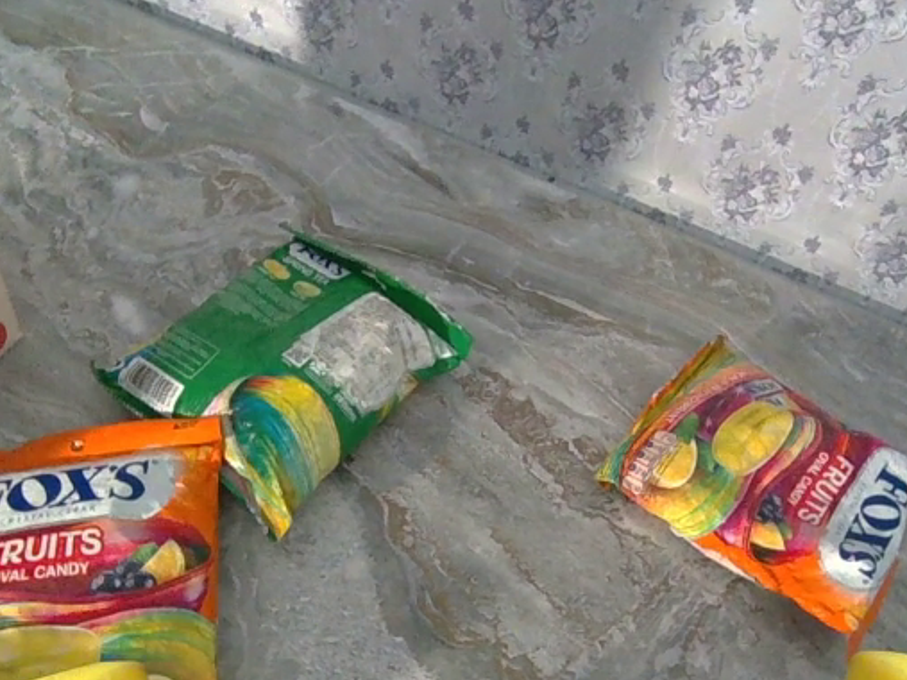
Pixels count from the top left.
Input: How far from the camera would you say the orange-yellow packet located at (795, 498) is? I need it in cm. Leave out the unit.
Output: 35.5
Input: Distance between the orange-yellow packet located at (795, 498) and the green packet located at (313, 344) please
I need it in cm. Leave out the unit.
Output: 25.5
